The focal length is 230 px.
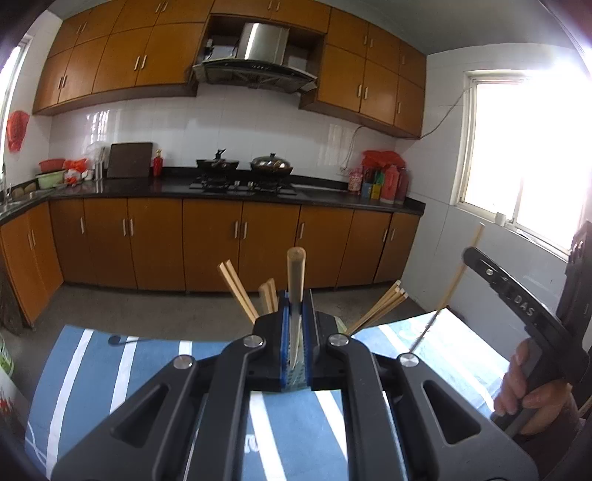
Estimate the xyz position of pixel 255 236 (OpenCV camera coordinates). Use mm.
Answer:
(-262, -31, 1492)

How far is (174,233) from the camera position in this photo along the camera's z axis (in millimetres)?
1307

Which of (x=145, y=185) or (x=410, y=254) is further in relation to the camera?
(x=410, y=254)

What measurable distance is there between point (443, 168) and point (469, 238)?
0.65 meters

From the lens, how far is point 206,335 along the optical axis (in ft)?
4.01

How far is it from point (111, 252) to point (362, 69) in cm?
235.9

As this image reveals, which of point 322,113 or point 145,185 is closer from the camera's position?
point 145,185

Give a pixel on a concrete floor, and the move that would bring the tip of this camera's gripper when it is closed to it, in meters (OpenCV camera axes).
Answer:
[147, 306], offset (-1.032, 0.422, 1.170)

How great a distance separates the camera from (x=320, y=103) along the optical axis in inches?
59.21

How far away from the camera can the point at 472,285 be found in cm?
135.4

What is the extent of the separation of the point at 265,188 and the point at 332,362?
157.8cm

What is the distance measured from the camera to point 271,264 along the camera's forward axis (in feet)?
5.27

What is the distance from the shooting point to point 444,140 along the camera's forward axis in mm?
1547

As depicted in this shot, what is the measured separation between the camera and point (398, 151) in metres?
2.13

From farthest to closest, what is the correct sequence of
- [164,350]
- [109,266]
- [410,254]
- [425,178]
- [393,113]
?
[410,254] → [425,178] → [393,113] → [109,266] → [164,350]

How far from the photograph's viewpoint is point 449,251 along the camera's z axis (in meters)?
1.57

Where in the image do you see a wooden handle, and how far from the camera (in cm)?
[296,273], 10.1 cm

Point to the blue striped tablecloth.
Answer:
[92, 370]

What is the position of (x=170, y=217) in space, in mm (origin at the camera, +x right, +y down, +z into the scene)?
(-776, -153, 1261)

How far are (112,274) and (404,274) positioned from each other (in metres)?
2.55
